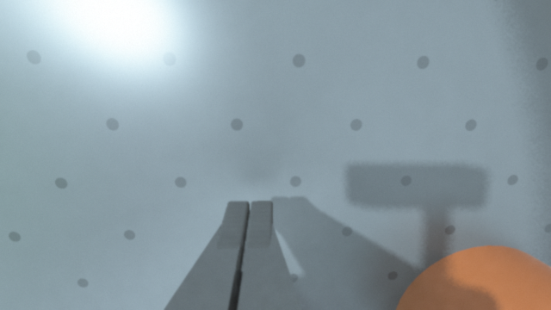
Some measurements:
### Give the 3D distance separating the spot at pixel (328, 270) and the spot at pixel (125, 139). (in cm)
approx 14.4 cm

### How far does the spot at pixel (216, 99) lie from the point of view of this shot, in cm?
Close to 12.1 cm.

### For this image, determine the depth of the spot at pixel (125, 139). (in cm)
12.4 cm from the camera.

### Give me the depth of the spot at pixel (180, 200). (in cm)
The camera is 13.3 cm from the spot at pixel (180, 200).

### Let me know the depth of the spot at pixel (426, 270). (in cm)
Estimated at 14.9 cm.

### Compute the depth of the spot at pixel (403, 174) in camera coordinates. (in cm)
13.4 cm or so.

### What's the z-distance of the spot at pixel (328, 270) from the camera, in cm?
The camera is 14.7 cm from the spot at pixel (328, 270).

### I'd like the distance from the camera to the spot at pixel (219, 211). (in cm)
Around 13.5 cm.

